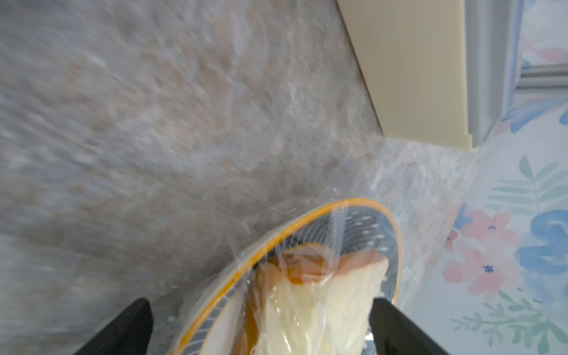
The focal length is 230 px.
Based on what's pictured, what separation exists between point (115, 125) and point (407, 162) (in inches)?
10.20

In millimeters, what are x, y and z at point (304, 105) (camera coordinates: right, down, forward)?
(11, -40, 137)

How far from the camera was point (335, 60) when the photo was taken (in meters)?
0.14

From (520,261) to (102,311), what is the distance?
55.5 centimetres

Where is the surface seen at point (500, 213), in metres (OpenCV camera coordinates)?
(0.380, 0.059, 0.436)

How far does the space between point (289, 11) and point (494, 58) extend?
0.363ft

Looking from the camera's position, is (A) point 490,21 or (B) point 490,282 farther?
(B) point 490,282

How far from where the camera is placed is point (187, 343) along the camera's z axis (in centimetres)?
9.0

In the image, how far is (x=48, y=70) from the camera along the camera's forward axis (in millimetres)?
65

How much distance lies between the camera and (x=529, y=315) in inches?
14.65

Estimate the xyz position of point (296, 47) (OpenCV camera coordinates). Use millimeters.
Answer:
(6, -65, 123)

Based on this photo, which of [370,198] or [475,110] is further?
[370,198]

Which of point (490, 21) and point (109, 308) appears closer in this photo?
point (109, 308)

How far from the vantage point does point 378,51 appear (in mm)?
138

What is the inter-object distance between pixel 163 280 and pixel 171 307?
0.68 inches

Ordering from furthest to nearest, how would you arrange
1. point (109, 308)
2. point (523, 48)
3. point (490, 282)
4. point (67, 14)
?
1. point (523, 48)
2. point (490, 282)
3. point (109, 308)
4. point (67, 14)

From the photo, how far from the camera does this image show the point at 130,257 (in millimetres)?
93

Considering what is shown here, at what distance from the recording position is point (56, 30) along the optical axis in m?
0.06

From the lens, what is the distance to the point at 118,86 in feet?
0.25

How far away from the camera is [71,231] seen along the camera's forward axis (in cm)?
7.8

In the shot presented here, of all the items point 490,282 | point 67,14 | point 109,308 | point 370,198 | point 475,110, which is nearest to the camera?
point 67,14

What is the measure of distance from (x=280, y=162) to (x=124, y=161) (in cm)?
7.9
